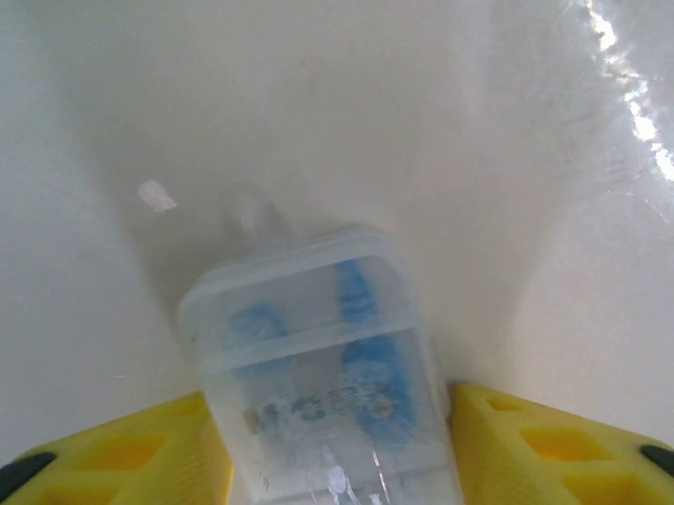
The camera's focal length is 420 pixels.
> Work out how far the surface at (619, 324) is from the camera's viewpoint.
8.9 centimeters.
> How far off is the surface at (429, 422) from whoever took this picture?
8.3 centimeters.
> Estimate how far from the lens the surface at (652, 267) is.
8.5 centimeters.
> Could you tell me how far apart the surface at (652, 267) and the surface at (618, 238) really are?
1.0 centimeters.
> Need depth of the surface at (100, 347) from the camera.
9.0 centimeters.
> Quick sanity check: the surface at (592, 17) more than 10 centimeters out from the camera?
No.
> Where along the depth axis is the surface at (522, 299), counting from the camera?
8.7 centimeters.
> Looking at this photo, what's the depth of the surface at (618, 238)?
8.3 centimeters.
